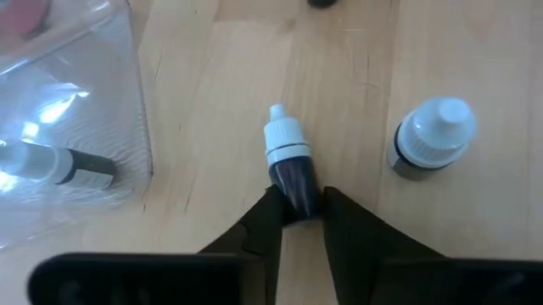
Please tell me the depth of the white cap near column 287, row 146 as seen from the camera. Answer in inches.
4 inches
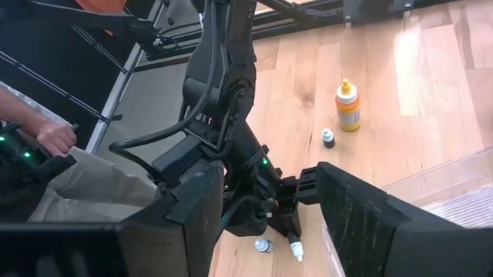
Please tell me the depth of the small bottle near column 347, row 98 as seen from the camera. Answer in inches.
14 inches
